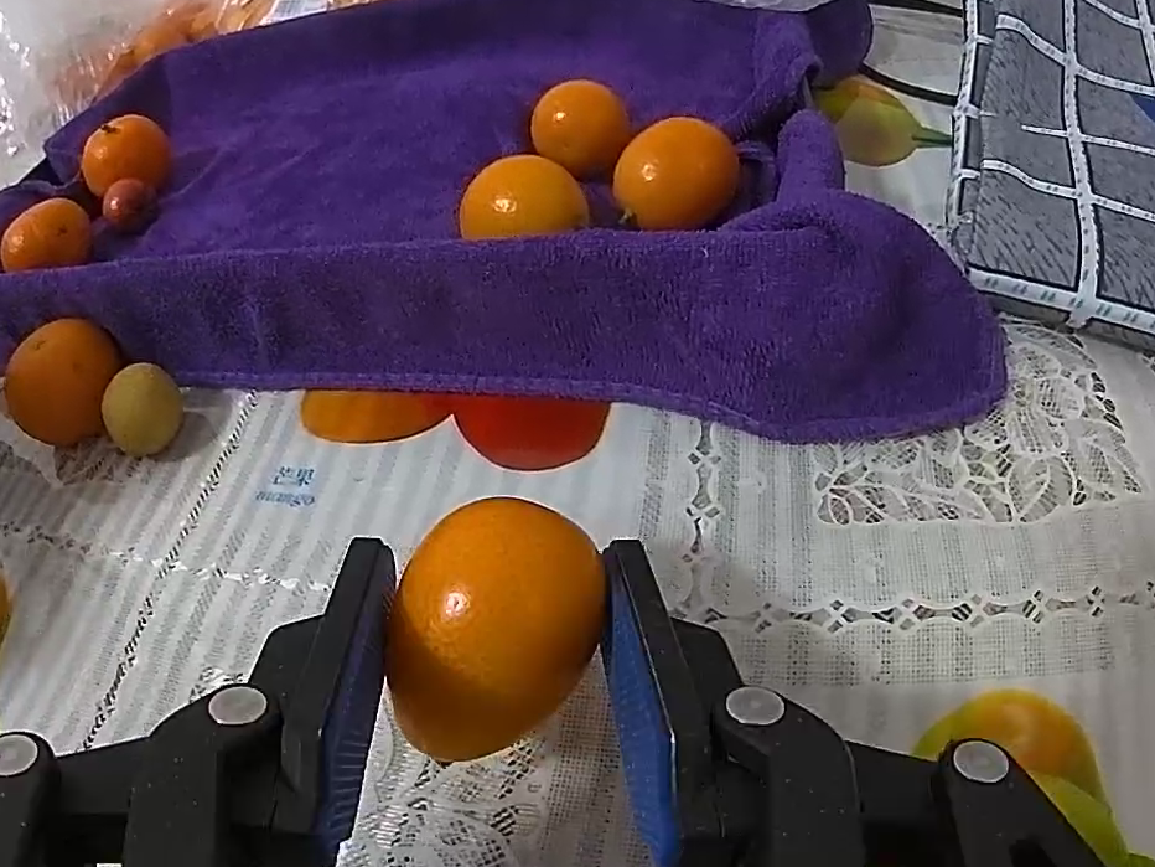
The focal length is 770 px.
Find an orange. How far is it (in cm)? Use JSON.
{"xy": [497, 628], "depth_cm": 9.8}
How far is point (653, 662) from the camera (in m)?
0.087
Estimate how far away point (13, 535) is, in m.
0.189
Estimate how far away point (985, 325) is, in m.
0.149
